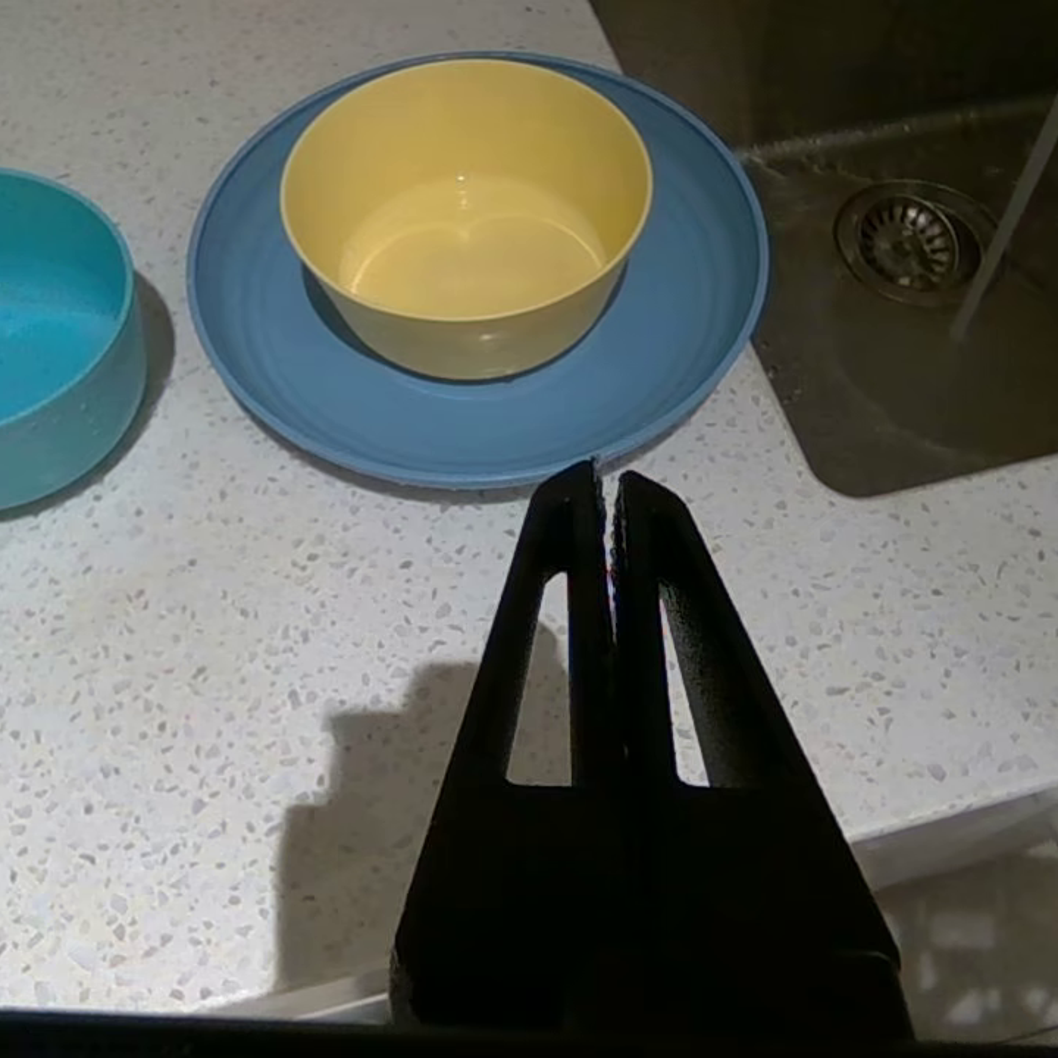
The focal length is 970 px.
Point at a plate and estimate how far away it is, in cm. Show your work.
Location: (407, 428)
Edges: (188, 271), (766, 271)
Apparent size = 766 − 188 = 578 px
Physical size ≈ 20.1 cm
Distance = focal length × physical size / apparent size = 970 × 20.1 / 578 = 33.7 cm
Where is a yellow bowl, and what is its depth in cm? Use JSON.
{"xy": [466, 181], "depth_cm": 37.8}
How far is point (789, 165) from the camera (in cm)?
68.8
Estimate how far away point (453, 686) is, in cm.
29.6
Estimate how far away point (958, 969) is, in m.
0.931
